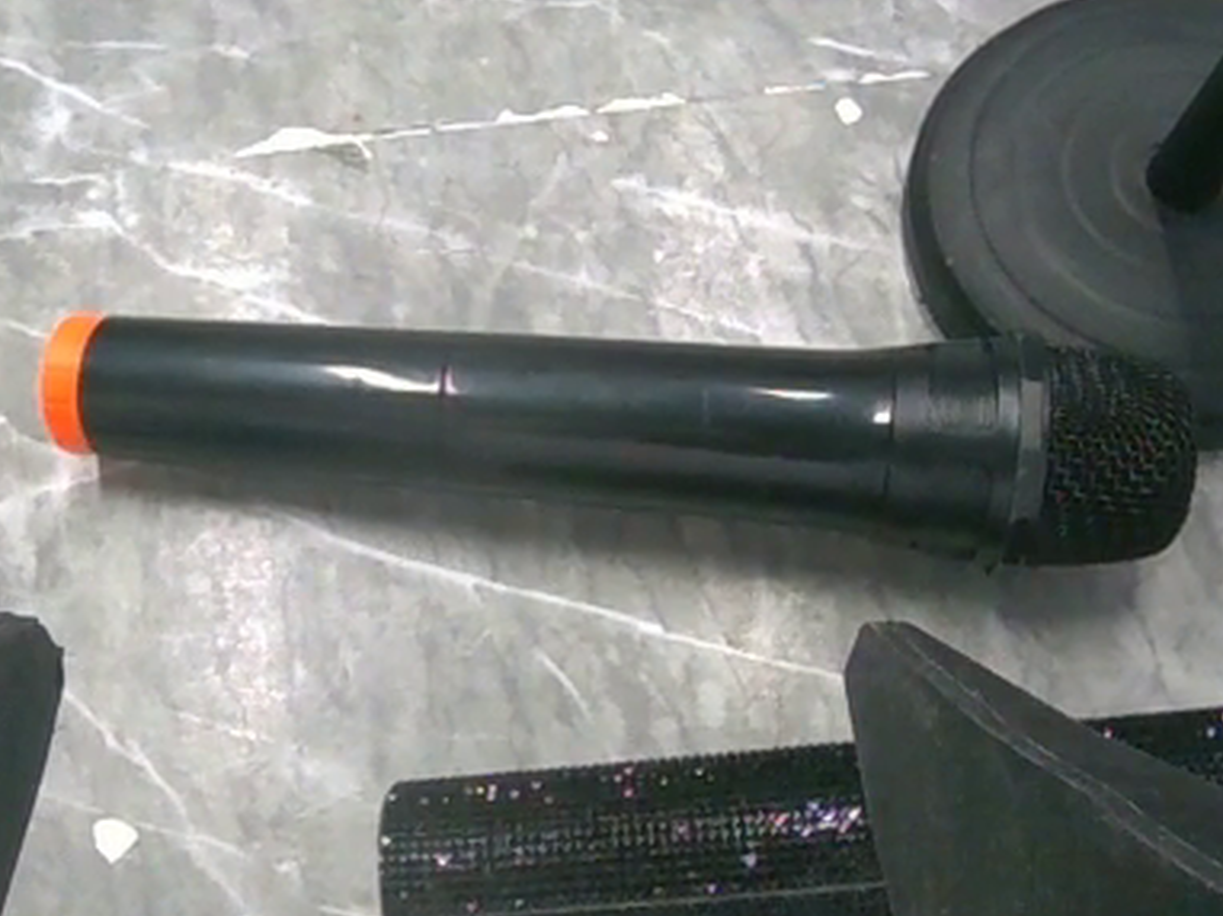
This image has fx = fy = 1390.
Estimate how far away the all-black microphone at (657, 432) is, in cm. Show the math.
Real size ≈ 23.9 cm
Endpoints: (42, 401), (1193, 459)
Apparent size = √((1193 − 42)² + (459 − 401)²) = 1152 px
Depth = focal length × real size / apparent size = 1390 × 23.9 / 1152 = 28.8 cm
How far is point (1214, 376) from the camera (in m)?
0.29
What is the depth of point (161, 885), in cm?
30.0
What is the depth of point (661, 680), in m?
0.30
